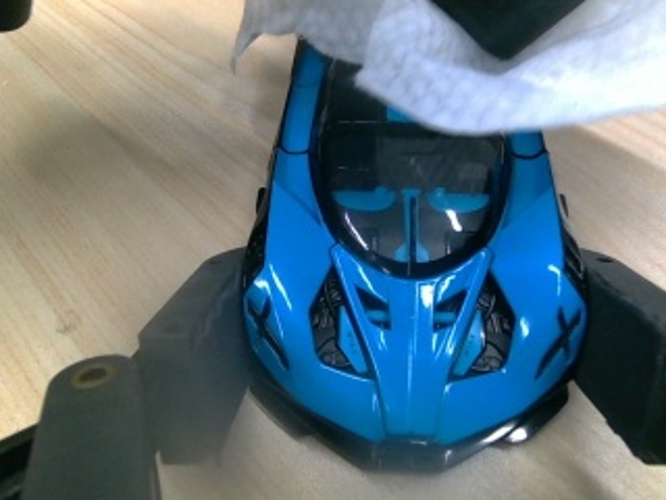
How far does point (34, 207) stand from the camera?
0.132 m

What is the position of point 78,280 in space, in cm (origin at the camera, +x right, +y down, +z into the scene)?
(-6.4, 0.8, 11.9)

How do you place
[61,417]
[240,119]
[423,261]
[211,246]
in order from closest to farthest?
[61,417], [423,261], [211,246], [240,119]

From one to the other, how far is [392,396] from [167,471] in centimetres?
4.7

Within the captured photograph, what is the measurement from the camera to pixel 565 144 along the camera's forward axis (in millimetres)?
130

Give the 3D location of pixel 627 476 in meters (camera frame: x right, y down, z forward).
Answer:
(0.059, 0.045, 0.086)

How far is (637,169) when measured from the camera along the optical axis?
124mm

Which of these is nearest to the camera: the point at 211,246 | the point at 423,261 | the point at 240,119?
the point at 423,261

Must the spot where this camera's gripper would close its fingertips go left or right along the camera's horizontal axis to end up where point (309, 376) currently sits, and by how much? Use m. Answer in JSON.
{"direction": "left", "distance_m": 0.021}

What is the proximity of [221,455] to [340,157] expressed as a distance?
2.56 inches

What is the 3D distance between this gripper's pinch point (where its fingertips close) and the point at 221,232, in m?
0.049

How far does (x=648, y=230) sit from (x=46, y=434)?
0.133 m

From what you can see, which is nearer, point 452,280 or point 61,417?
point 61,417

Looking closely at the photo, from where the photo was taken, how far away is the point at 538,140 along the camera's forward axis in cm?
8.5

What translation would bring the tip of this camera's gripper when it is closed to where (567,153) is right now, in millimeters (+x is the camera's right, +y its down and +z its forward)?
(52, -35, 17)

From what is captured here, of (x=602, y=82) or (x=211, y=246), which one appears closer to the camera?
(x=602, y=82)

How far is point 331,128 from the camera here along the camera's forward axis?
0.088 m

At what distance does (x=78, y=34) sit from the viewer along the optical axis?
0.173 meters

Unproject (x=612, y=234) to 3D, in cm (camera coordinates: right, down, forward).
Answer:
(7.4, -0.4, 11.4)

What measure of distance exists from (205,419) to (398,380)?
0.033 m

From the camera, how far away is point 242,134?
14.1cm

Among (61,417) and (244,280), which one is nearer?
(61,417)

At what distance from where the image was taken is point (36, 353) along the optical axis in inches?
4.31

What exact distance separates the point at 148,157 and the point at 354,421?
10.1 cm

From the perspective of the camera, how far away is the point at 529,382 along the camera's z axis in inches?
2.98

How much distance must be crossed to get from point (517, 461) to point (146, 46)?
6.85 inches

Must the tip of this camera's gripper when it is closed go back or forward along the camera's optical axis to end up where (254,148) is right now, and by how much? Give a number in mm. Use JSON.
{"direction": "forward", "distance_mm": 26}
